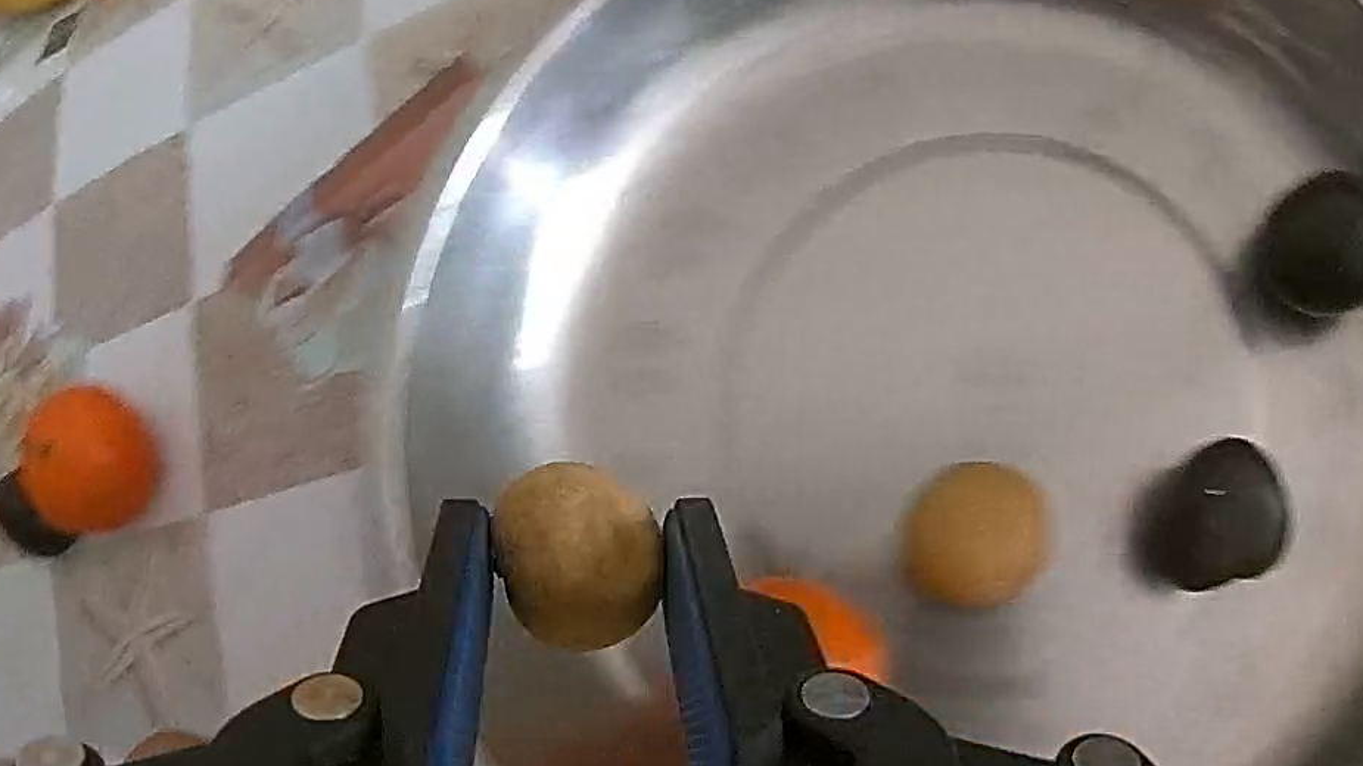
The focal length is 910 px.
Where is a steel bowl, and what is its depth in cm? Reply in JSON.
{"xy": [909, 164], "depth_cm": 18.1}
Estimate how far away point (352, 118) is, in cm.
24.1
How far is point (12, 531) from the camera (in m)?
0.216
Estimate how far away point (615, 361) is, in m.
0.188
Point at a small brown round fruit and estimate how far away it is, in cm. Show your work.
Pixel: (573, 535)
Edge pixels: (567, 461), (593, 650)
Apparent size = sqrt((593 - 567)**2 + (650 - 461)**2) = 191 px
True size ~ 2.5 cm
Distance from the camera = focal length * true size / apparent size = 910 * 2.5 / 191 = 11.9 cm
